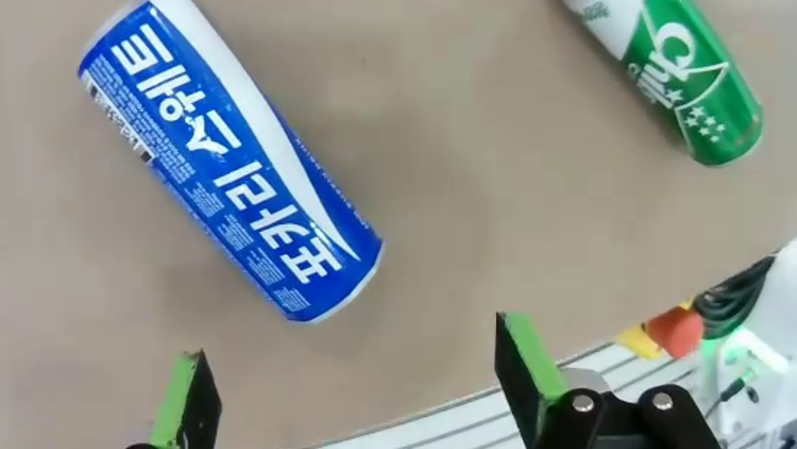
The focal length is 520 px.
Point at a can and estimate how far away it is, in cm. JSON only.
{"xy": [162, 73], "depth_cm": 16.3}
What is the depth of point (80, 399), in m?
0.218
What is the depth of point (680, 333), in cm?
30.7
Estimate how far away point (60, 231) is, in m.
0.204
